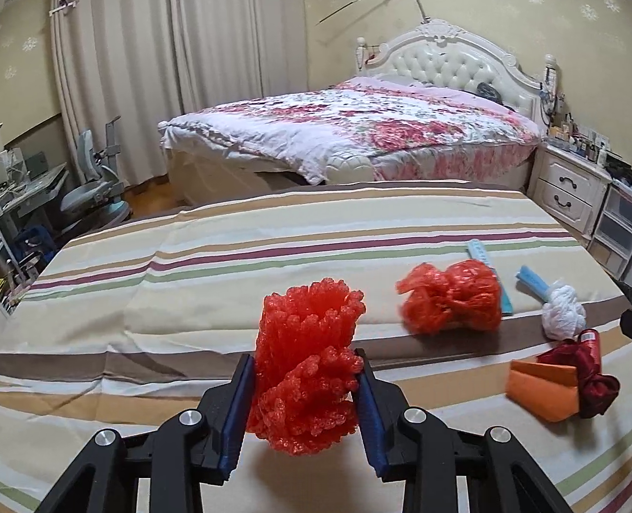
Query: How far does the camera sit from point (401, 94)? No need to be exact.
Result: Roughly 1828 millimetres.
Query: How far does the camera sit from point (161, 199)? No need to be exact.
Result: Roughly 2142 millimetres.
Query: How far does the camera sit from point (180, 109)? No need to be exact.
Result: Roughly 2198 millimetres.
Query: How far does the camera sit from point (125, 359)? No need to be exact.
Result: Roughly 183 millimetres.
